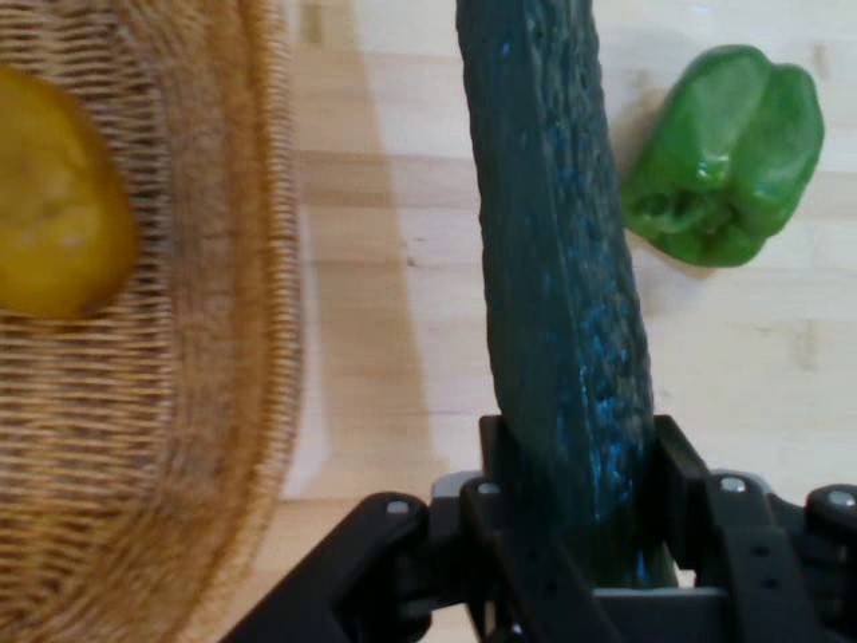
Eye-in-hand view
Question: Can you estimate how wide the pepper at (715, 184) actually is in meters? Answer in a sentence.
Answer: The real-world width of the pepper at (715, 184) is close to 0.060 meters.

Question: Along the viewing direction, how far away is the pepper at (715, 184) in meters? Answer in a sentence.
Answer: The photo places the pepper at (715, 184) at a depth of 0.307 meters.

